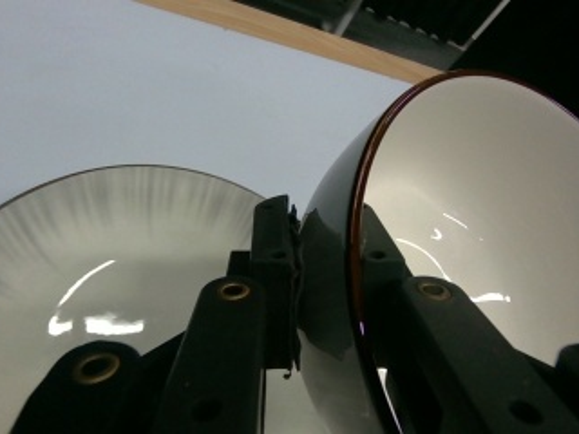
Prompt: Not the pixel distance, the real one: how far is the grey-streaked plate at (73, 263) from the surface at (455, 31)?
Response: They're about 115.3 inches apart.

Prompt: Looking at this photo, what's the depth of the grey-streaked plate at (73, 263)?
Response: 6.7 inches, roughly.

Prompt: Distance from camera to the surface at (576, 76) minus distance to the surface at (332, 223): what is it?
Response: The surface at (576, 76) sits 41.8 inches further back.

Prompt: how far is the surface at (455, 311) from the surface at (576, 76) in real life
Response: approx 55.3 inches

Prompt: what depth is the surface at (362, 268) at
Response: Around 3.1 inches.

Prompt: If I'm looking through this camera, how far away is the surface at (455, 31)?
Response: Somewhere near 101.0 inches.

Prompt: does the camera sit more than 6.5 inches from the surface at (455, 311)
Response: Nope.

